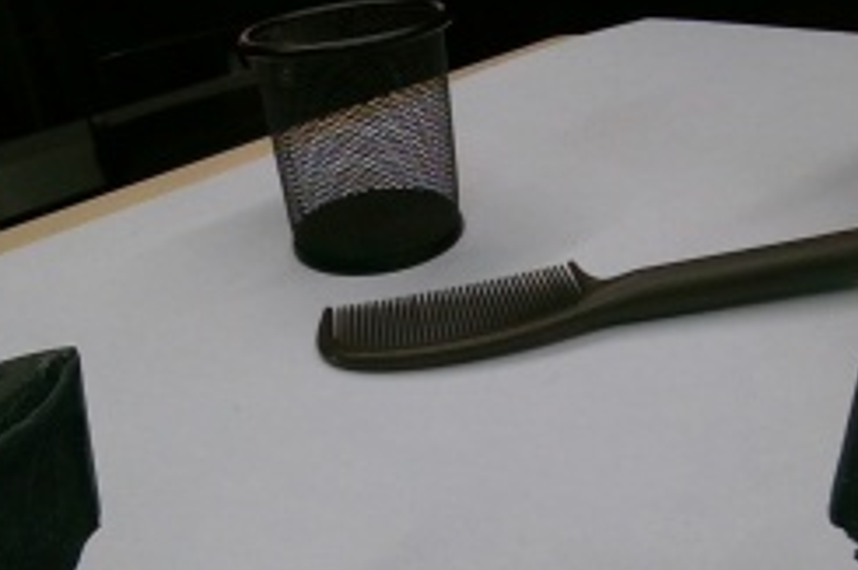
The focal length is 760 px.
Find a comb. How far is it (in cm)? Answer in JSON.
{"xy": [453, 326], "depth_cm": 28.6}
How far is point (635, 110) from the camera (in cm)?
48.7
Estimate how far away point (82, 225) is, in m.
0.43
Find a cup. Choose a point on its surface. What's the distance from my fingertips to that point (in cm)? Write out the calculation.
Where the fingertips would meet: at (477, 387), depth ≈ 11.2 cm
Cup: at (344, 61), depth ≈ 29.0 cm
Forward = object depth - fingertip depth = 29.0 - 11.2 = 17.8 cm
Right of the fingertips ≈ -3.5 cm
Down from the fingertips ≈ -12.2 cm
Total distance = √(forward² + right² + down²) = √(17.8² + (-3.5)² + (-12.2)²) = 21.9 cm
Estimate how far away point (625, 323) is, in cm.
28.8
